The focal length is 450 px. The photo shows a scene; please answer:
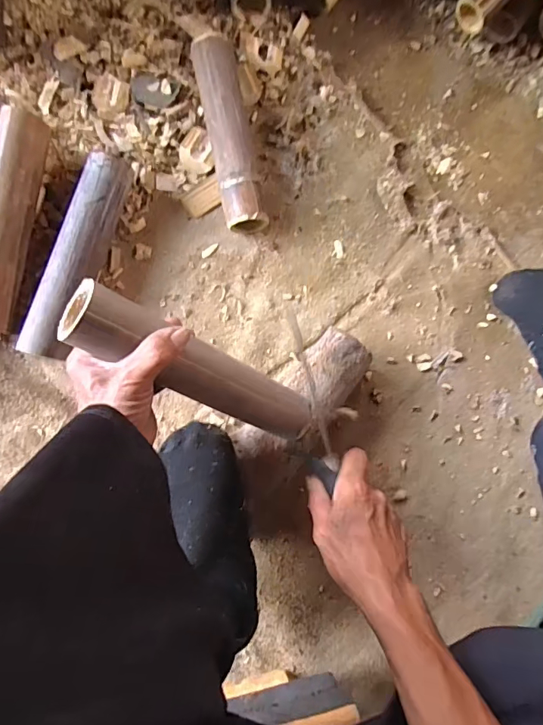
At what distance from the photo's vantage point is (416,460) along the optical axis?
59.3cm

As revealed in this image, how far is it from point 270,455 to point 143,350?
21.5cm

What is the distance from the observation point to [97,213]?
0.559 meters

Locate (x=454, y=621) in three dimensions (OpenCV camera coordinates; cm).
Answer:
(22.6, 32.0, 55.5)

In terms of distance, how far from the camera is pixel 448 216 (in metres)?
0.641

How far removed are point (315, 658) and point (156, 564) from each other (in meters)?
0.356

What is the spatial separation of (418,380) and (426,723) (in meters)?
0.378

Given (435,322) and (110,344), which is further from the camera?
(435,322)

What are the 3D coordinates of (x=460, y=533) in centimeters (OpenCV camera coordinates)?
(24.5, 22.1, 58.2)

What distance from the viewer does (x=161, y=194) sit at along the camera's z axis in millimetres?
620

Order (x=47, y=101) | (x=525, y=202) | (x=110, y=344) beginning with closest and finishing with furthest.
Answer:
1. (x=110, y=344)
2. (x=47, y=101)
3. (x=525, y=202)

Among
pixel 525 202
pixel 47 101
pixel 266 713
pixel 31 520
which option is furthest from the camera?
pixel 525 202

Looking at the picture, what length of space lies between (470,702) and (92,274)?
57.3 cm

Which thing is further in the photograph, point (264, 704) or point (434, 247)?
point (434, 247)

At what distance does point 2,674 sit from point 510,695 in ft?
1.384

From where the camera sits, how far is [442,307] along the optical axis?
2.050 ft

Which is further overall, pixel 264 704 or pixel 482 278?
pixel 482 278

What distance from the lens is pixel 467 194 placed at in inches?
26.08

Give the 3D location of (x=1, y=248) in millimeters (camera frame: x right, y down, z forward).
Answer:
(-319, -135, 531)

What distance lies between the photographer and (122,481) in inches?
11.50

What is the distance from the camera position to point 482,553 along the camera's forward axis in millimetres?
576

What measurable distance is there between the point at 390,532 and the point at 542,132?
0.652 metres

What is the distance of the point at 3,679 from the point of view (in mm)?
128
